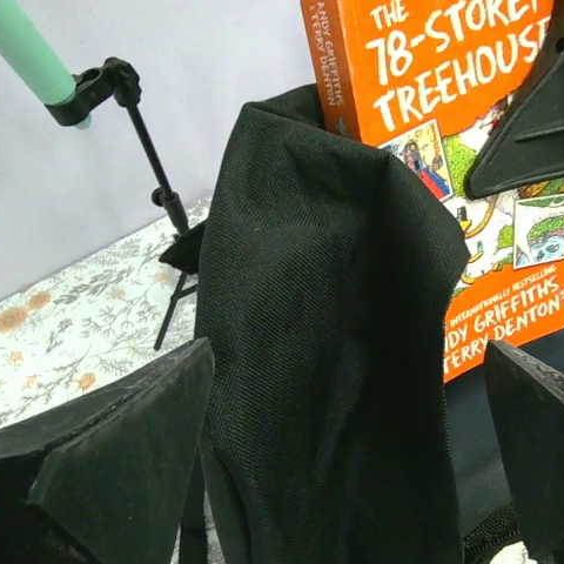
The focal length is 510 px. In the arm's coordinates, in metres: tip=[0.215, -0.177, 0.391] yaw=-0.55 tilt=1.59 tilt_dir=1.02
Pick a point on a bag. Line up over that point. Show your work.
Bag: pixel (324, 306)
Spot straight below the gripper: (354, 429)
Offset right in the image ≈ -0.010 m
Offset up in the image ≈ 0.031 m
Image right, in the arm's axes = (cos(yaw), sin(yaw)) = (cos(-0.55), sin(-0.55)) = (0.853, -0.523)
Image up, in the arm's axes = (-sin(yaw), cos(yaw)) = (0.523, 0.853)
Move = offset right · image right + offset up · image up = -0.010 · (0.853, -0.523) + 0.031 · (0.523, 0.853) = (0.008, 0.032) m
Goal = tip + move = (0.215, -0.177) + (0.008, 0.032) = (0.223, -0.145) m
Length of the move = √(0.008² + 0.032²) = 0.033 m
Lined up already (within 0.02 m)? 0.033 ≥ 0.02, so no
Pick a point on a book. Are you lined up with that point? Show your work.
Book: pixel (442, 71)
Spot straight below the gripper: (354, 429)
Offset right in the image ≈ 0.042 m
Offset up in the image ≈ 0.134 m
Image right, in the arm's axes = (cos(yaw), sin(yaw)) = (cos(-0.55), sin(-0.55)) = (0.853, -0.523)
Image up, in the arm's axes = (-sin(yaw), cos(yaw)) = (0.523, 0.853)
Move = offset right · image right + offset up · image up = 0.042 · (0.853, -0.523) + 0.134 · (0.523, 0.853) = (0.106, 0.092) m
Goal = tip + move = (0.215, -0.177) + (0.106, 0.092) = (0.321, -0.085) m
Length of the move = √(0.106² + 0.092²) = 0.140 m
Lined up (within 0.02 m)? 0.140 ≥ 0.02, so no
